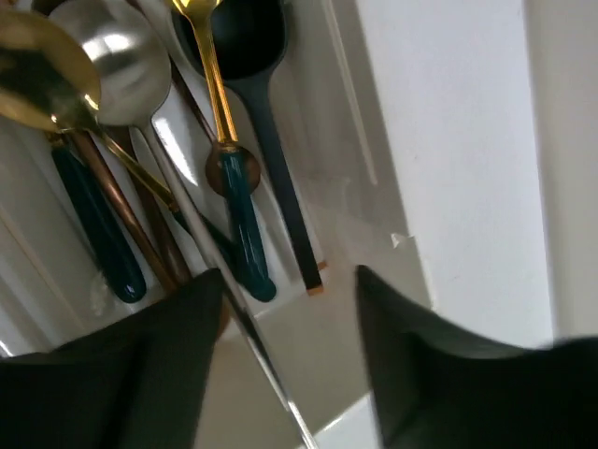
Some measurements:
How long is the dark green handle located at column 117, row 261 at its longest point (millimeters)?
That's around 83 mm.
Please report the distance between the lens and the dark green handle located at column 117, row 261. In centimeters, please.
Estimated at 18 cm.
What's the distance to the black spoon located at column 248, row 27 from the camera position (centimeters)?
Around 16 cm.
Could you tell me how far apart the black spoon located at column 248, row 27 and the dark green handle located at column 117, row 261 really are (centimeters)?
Roughly 13 cm.
